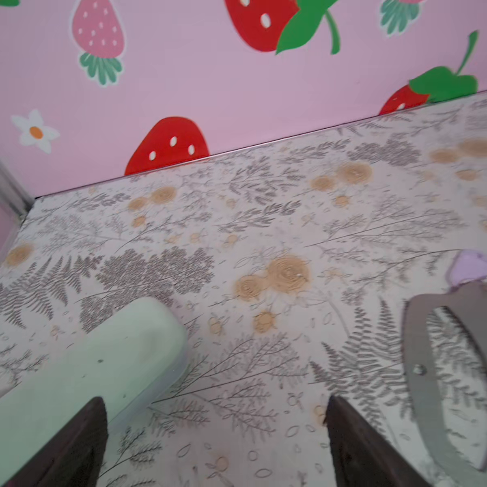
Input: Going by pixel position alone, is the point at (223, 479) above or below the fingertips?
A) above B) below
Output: B) below
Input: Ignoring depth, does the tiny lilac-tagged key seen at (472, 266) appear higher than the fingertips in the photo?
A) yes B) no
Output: A) yes
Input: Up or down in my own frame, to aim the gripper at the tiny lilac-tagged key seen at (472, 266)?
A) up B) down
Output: B) down
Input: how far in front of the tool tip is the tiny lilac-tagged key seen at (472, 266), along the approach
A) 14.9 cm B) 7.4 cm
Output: A) 14.9 cm
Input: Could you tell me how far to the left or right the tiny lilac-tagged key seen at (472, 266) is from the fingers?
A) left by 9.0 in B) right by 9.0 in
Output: B) right by 9.0 in
